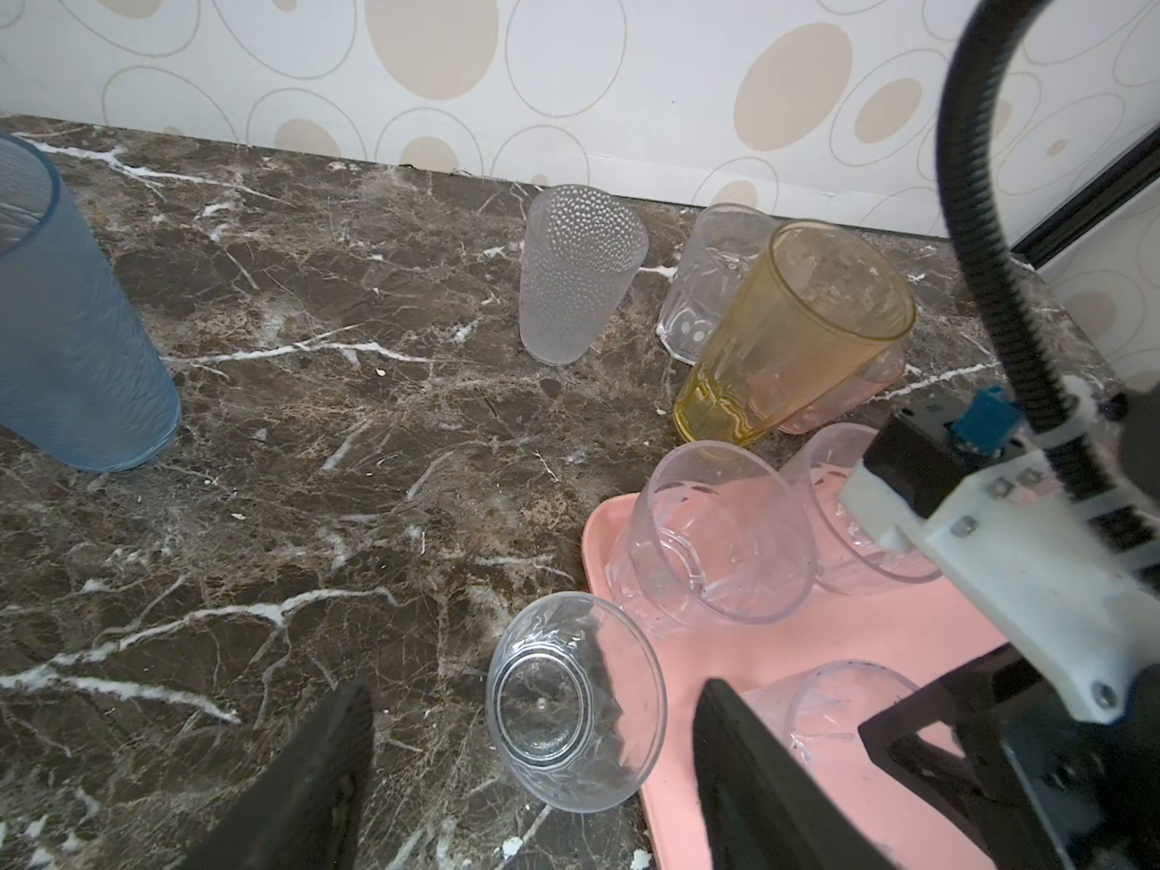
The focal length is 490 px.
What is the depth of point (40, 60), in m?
0.384
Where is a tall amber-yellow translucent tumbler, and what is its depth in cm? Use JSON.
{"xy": [764, 360], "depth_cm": 27.4}
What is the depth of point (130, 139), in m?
0.399
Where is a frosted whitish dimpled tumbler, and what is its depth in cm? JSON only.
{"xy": [586, 237], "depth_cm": 33.0}
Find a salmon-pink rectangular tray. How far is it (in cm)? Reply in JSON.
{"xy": [914, 629], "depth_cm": 32.1}
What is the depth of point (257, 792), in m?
0.068
